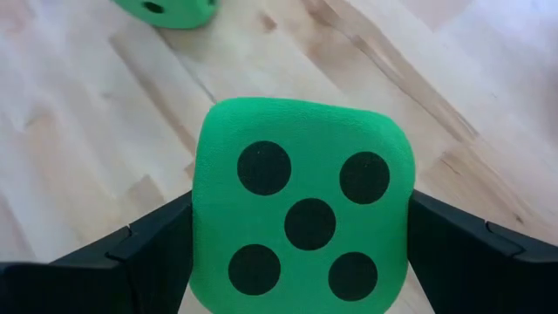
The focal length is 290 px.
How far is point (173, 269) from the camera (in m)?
0.079
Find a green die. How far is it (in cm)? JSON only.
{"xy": [305, 178], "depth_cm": 9.0}
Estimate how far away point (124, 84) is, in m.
0.271
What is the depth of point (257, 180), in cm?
8.9
